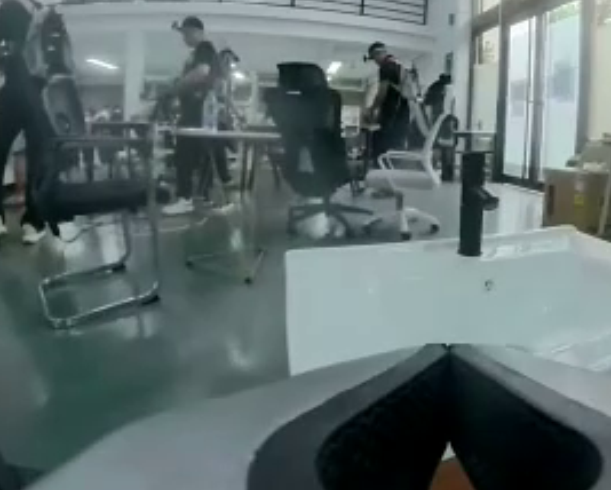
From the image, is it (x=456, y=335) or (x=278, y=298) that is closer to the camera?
(x=456, y=335)

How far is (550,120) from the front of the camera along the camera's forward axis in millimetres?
2966

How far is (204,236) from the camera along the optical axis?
7.355 feet

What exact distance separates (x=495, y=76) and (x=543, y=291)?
4694 millimetres

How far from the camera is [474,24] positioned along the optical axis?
406.1cm

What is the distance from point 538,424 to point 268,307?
1348mm

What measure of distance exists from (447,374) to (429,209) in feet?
9.514

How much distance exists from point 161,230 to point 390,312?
2213 millimetres

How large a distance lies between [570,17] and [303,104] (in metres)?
3.179

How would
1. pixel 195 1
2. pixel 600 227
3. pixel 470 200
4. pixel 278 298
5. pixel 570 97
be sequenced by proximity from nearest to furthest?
pixel 470 200 < pixel 278 298 < pixel 600 227 < pixel 570 97 < pixel 195 1

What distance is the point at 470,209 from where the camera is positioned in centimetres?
49.8

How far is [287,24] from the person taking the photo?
5.044 meters

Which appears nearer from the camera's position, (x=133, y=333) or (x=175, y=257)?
(x=133, y=333)

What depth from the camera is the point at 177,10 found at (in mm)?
4873

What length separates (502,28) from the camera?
3.461m

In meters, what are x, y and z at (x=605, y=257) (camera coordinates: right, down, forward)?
(0.514, 0.047, 0.461)

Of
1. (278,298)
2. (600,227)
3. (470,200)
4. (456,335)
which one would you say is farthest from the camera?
(600,227)

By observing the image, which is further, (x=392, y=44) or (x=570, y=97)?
(x=392, y=44)

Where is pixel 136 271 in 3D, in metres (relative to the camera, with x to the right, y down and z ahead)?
(-0.801, 0.138, 1.712)

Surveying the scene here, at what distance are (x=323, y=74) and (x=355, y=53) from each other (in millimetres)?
4347

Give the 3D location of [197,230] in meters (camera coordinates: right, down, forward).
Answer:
(-0.703, -0.085, 2.379)

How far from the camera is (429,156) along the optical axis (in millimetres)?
2012

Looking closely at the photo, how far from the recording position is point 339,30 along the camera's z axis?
509.3 cm
